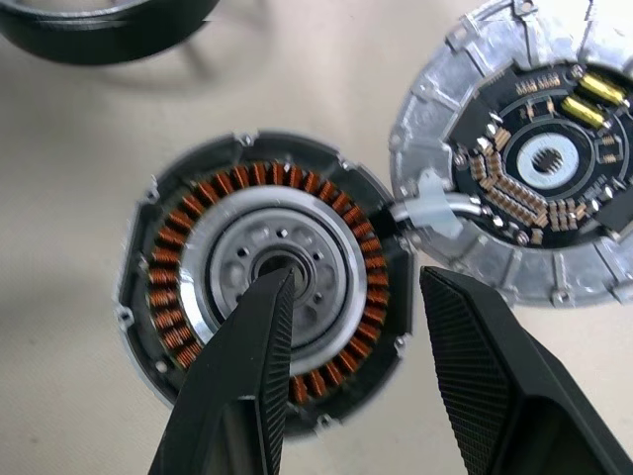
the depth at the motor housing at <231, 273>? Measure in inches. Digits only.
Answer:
4.6
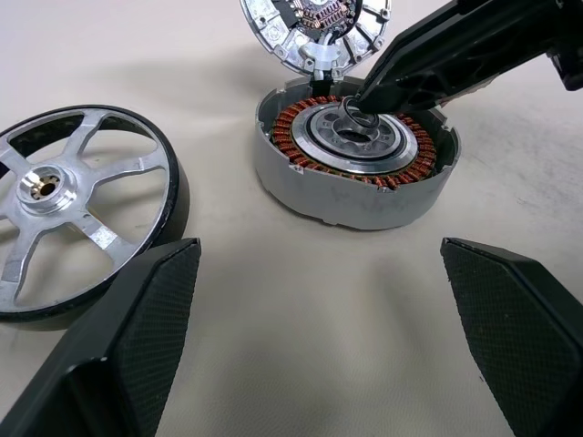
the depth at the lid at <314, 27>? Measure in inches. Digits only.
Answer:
7.2
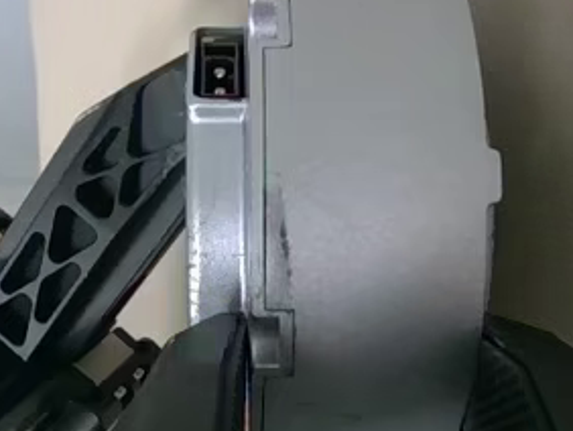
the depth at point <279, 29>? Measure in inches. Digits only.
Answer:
3.6
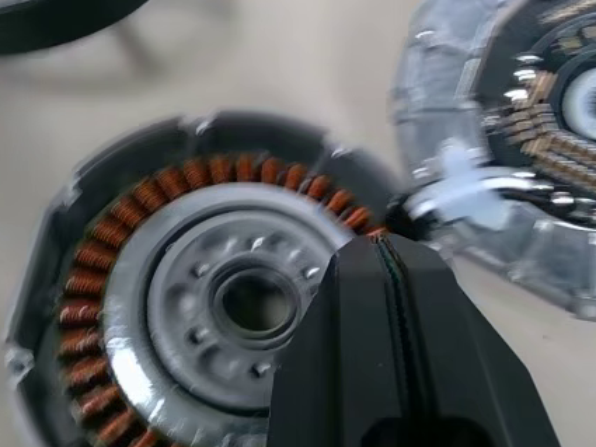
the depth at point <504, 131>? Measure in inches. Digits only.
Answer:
5.0
